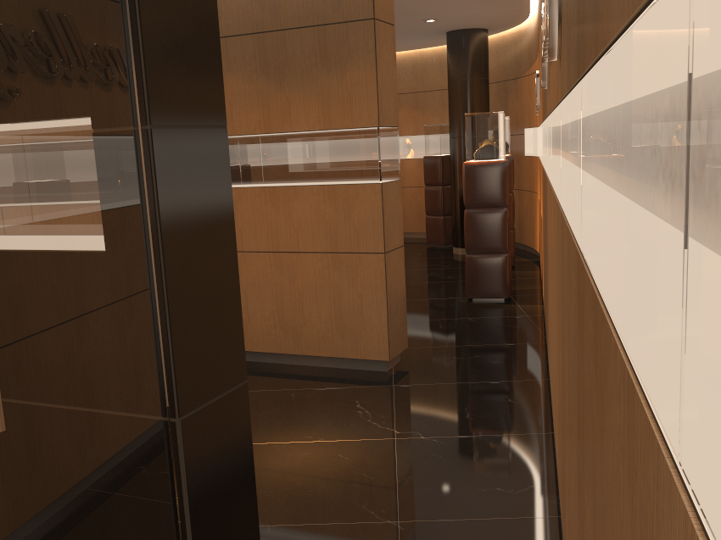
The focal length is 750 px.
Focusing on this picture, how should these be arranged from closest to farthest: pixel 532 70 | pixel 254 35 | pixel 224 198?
pixel 224 198 < pixel 254 35 < pixel 532 70

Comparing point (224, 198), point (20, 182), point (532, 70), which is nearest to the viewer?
point (20, 182)

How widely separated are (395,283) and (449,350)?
904 millimetres

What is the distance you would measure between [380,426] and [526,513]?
1.35 meters

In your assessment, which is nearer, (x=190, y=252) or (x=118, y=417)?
(x=118, y=417)

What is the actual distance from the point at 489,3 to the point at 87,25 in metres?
7.87

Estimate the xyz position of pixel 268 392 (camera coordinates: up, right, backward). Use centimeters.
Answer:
(-89, -67, -545)

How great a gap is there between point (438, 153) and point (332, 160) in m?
6.79

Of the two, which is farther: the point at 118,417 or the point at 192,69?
the point at 192,69

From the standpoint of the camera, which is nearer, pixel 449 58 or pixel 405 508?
pixel 405 508

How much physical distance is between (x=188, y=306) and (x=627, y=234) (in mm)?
1635

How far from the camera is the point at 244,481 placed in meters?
2.64

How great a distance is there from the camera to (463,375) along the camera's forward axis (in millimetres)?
5588

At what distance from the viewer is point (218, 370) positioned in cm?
248

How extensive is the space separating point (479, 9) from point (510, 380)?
5.65 m

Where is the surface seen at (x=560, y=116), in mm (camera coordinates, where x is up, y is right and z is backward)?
(608, 791, -2988)

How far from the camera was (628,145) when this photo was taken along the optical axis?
917 millimetres

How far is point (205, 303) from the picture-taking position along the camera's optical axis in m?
2.40

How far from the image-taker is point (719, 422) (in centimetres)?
48

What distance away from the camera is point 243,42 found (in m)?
5.73

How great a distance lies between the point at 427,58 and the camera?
13077 mm

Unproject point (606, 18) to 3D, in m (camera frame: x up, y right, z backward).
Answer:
(0.37, 0.36, -1.11)

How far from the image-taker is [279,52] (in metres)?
5.63
